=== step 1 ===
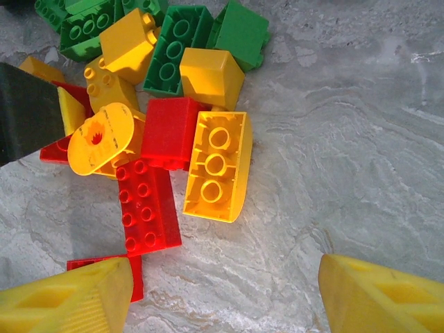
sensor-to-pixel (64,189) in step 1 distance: 24.0 cm.
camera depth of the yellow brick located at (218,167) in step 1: 16.4 cm.
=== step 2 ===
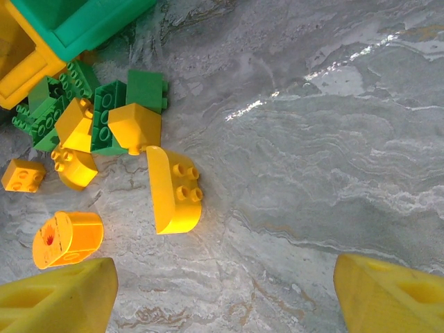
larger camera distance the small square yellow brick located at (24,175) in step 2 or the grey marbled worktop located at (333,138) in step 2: The small square yellow brick.
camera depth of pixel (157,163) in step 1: 17.0 cm.
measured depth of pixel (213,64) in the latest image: 22.1 cm.
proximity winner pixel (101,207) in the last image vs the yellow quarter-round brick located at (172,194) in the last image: The yellow quarter-round brick located at (172,194) in the last image.
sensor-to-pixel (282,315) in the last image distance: 16.3 cm.
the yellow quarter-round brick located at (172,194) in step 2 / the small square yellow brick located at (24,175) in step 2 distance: 22.9 cm.
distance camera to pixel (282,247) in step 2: 16.9 cm.
